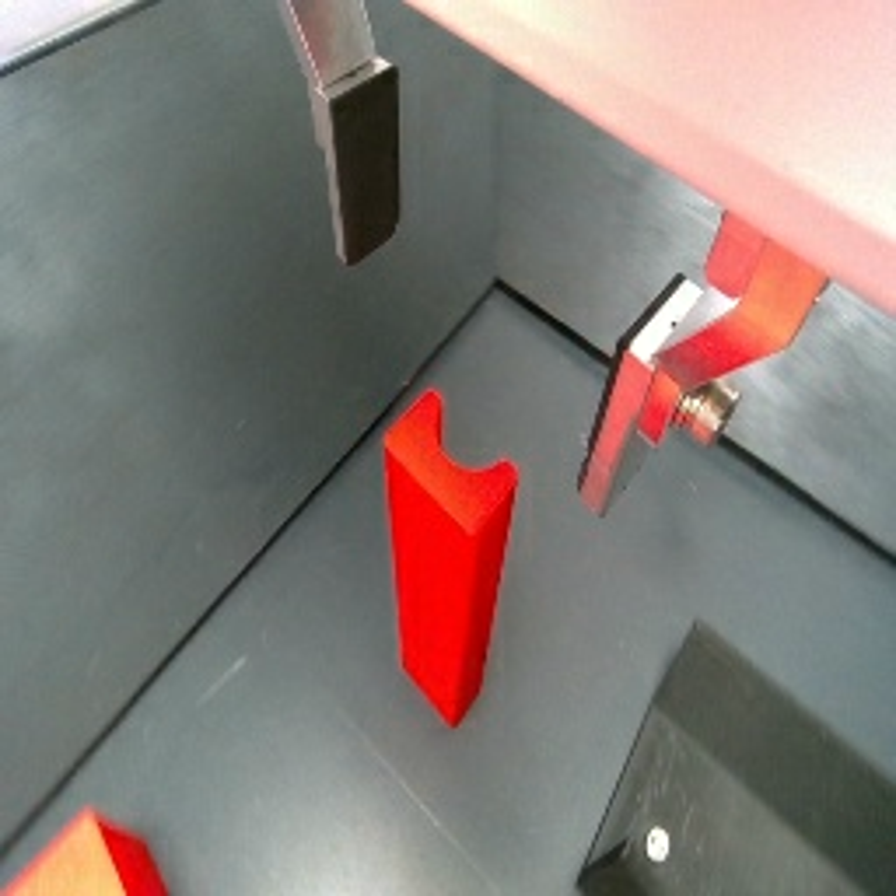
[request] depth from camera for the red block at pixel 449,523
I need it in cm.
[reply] 16.4
